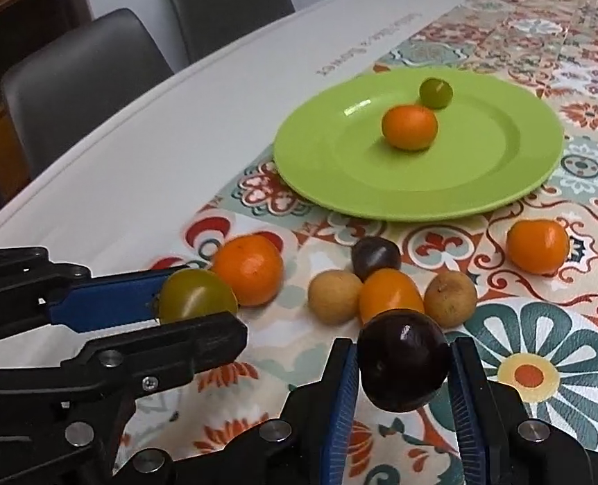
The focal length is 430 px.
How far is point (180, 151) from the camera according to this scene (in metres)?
0.407

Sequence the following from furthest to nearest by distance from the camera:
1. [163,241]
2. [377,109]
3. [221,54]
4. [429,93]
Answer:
[221,54], [377,109], [429,93], [163,241]

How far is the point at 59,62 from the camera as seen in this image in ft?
2.533

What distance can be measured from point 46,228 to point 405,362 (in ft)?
1.285

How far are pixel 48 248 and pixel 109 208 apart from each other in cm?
7.1

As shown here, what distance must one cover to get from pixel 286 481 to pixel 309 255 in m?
0.195

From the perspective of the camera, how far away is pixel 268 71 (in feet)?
1.702

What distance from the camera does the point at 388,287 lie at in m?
0.193

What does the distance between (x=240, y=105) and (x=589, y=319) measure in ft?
1.303

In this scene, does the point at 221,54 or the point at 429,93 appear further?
the point at 221,54

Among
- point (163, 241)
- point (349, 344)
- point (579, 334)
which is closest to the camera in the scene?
point (349, 344)

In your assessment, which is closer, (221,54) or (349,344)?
(349,344)

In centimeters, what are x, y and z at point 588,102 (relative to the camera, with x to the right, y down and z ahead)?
(27.0, -13.8, 32.5)

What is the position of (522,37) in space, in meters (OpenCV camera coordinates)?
(0.286, -0.282, 0.471)

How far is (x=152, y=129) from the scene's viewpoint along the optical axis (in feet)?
1.538

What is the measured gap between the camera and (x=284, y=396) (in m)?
0.197

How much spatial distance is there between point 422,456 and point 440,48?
47.4 centimetres

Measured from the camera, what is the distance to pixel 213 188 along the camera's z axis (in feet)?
1.118

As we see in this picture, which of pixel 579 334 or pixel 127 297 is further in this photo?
pixel 579 334

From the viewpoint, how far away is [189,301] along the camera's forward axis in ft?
0.453

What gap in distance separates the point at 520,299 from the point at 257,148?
0.841ft

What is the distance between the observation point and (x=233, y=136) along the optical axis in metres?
0.402

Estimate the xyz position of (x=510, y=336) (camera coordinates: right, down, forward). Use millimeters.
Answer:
(102, 47, 187)
